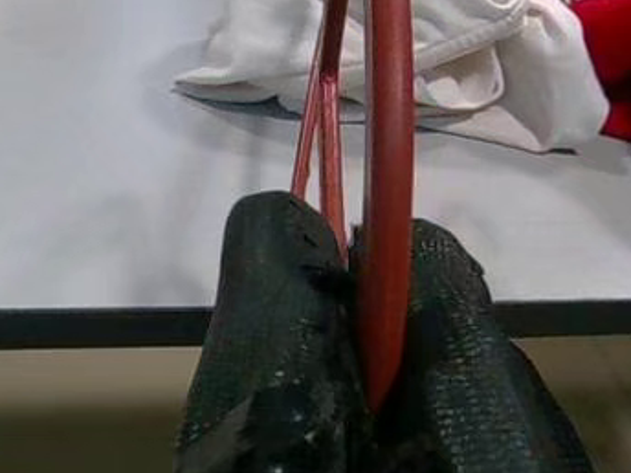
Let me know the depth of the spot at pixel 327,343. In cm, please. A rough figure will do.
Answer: Roughly 6 centimetres.
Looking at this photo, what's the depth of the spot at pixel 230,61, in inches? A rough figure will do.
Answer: Maybe 12 inches.
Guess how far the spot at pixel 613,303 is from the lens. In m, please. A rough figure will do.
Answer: About 0.25 metres from the camera.
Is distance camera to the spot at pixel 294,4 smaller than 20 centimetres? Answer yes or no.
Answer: no
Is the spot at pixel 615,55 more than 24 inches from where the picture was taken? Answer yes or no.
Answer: no
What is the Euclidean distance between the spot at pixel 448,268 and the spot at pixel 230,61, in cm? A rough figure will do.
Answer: 25 centimetres
